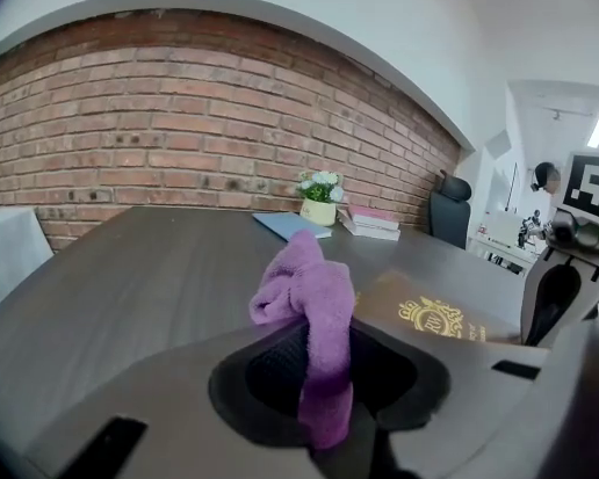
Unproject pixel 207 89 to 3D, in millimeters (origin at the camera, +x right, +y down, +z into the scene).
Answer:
(-307, -464, 422)

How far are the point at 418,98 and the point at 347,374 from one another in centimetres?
106.0

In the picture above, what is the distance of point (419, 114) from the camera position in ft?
2.33

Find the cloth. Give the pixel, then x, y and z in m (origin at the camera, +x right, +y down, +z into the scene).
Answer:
(314, 297), at (0.008, 0.032, 0.095)

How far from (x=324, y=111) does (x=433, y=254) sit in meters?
0.65

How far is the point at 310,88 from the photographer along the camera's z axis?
520mm

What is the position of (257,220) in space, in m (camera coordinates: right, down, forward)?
(-0.126, -0.054, 0.516)

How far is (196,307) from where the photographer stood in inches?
6.98

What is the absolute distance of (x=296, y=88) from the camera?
1.663ft

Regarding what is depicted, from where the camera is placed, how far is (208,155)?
50.8 cm

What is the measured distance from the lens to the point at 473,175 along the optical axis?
2.949 ft

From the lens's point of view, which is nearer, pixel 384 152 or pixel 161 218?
pixel 161 218

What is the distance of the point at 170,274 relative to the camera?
0.724 ft

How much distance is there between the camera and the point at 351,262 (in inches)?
13.46

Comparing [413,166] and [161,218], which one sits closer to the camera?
[161,218]

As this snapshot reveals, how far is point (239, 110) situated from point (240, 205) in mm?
321

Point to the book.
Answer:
[431,312]

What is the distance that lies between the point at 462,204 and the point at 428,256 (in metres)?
0.91

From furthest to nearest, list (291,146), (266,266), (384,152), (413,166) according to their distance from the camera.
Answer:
(413,166) → (384,152) → (291,146) → (266,266)
